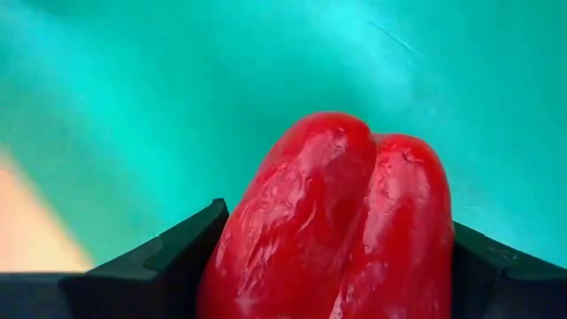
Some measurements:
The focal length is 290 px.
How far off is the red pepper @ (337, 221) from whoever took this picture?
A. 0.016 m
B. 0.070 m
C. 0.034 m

B

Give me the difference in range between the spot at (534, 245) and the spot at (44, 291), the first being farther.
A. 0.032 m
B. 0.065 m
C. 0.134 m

C

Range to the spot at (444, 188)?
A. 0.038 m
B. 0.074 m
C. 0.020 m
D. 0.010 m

B

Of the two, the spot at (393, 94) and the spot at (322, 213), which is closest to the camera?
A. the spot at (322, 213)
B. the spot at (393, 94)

A

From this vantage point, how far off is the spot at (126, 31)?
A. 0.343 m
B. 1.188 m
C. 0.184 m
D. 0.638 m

C

